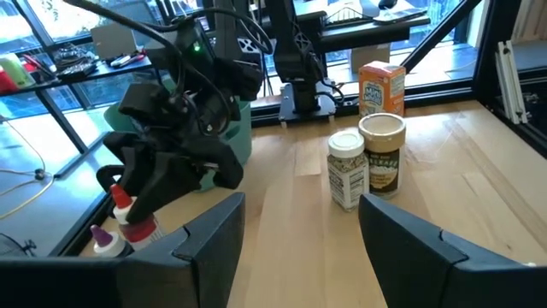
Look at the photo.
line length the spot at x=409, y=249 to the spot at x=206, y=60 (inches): 13
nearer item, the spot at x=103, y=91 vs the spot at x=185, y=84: spot at x=185, y=84
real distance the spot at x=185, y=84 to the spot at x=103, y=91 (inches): 150
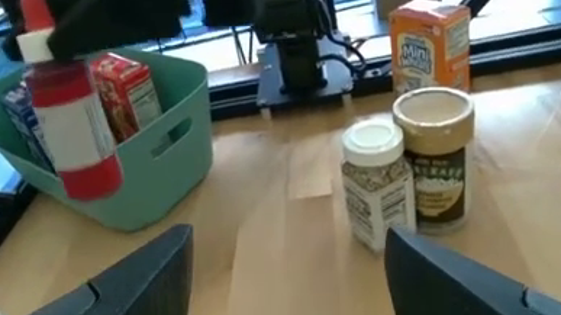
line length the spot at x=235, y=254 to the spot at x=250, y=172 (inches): 5
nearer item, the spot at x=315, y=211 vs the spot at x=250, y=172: spot at x=315, y=211
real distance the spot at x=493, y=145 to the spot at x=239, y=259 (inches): 11
